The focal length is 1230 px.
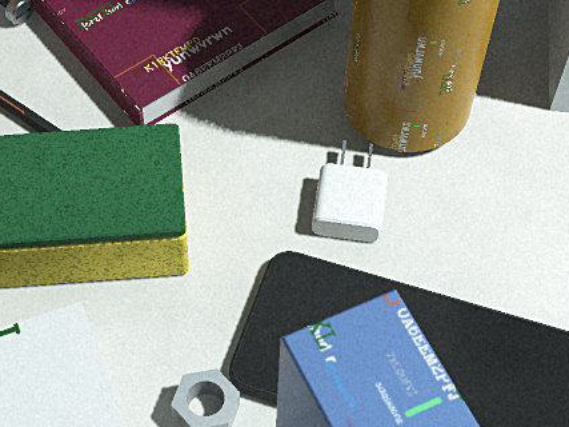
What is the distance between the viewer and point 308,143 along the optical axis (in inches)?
23.94

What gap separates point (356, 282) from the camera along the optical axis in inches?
21.95

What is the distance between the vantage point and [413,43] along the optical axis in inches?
21.01

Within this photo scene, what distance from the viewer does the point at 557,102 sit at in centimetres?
61.6

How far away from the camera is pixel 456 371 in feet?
1.756

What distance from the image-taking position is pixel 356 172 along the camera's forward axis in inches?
22.86

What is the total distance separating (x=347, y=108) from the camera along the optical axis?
607 millimetres

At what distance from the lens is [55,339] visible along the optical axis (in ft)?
1.691

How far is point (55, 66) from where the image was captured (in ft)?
2.068
